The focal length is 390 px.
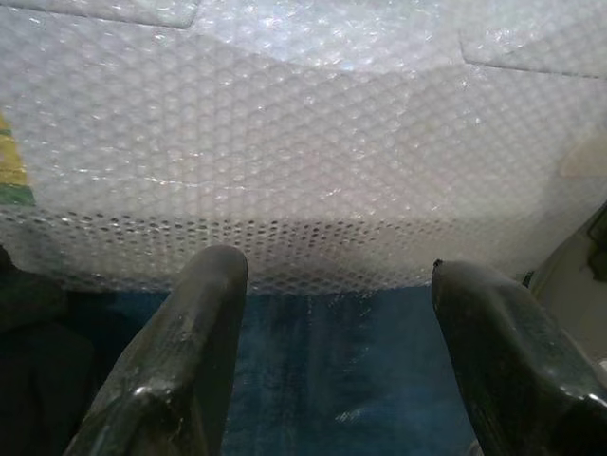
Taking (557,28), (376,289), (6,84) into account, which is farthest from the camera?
(376,289)

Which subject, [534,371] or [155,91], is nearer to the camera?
[534,371]

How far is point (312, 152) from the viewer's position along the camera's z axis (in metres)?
0.21

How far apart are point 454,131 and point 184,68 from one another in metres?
0.15

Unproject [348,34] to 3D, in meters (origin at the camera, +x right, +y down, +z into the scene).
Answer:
(0.020, -0.090, 0.185)

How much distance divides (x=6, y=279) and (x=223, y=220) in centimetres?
12.3

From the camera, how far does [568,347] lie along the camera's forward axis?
6.1 cm

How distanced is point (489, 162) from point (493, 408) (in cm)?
20.8

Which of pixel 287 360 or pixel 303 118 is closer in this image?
pixel 303 118

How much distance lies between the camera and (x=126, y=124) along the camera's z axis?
18.7 centimetres

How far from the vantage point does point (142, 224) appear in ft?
0.73

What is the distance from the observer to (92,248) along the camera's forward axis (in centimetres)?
23.1

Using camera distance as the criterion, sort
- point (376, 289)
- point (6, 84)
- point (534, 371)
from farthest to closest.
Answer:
1. point (376, 289)
2. point (6, 84)
3. point (534, 371)

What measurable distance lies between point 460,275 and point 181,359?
60 millimetres

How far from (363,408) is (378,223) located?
0.22m

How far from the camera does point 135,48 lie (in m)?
0.17

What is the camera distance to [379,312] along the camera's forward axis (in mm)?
316

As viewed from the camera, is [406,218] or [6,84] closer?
[6,84]

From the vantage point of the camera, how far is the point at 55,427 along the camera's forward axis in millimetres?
190

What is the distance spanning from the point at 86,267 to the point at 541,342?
0.25m

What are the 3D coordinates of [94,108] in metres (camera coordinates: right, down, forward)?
(-0.100, -0.054, 0.180)

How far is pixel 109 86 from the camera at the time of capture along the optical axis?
17.6 cm

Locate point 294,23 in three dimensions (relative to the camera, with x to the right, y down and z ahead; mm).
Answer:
(-6, -92, 178)
